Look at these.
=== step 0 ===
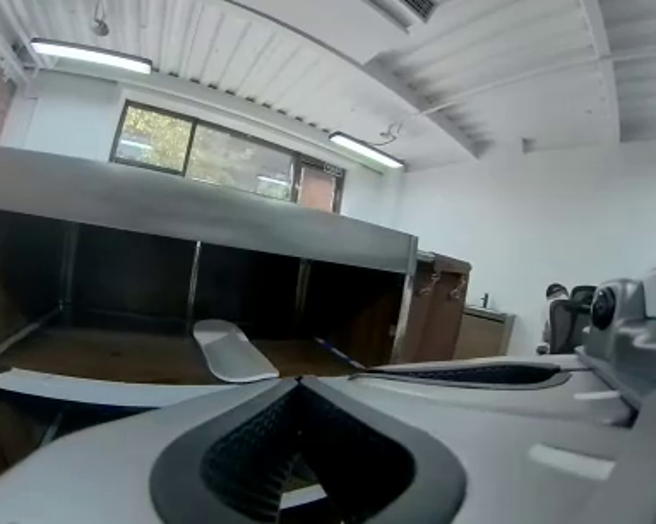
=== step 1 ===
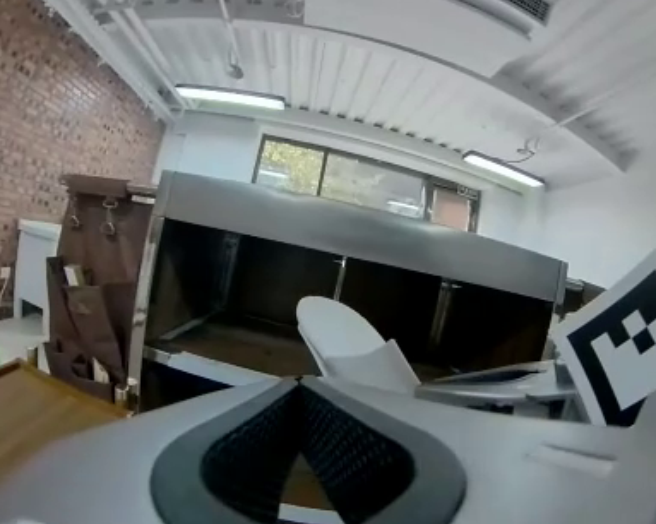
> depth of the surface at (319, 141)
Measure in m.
3.538 metres
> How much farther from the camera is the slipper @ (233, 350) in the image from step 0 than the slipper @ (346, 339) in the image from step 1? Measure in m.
0.162 metres
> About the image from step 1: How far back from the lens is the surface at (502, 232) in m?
3.800 metres
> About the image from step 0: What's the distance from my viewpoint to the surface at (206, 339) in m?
0.502 metres
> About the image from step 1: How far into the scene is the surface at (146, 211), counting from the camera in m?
0.383 metres
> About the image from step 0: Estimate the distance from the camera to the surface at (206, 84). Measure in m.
2.626 metres
